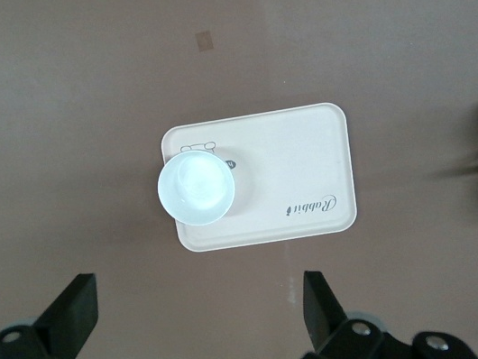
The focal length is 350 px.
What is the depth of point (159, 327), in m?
0.63
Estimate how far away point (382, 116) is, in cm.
57.1
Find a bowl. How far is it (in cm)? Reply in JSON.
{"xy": [195, 188], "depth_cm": 57.9}
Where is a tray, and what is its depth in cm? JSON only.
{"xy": [293, 161], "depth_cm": 58.3}
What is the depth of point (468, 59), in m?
0.55
